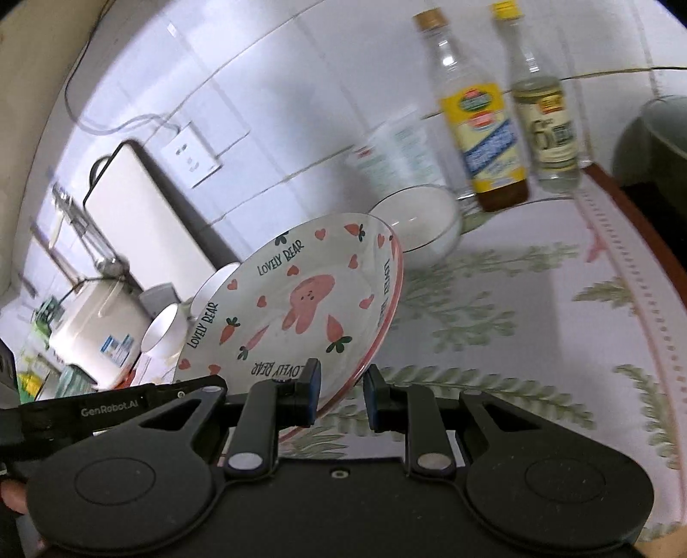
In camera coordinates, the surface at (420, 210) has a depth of 373 millimetres.
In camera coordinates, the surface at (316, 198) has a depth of 485 millimetres.
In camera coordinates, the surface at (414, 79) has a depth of 326 millimetres.
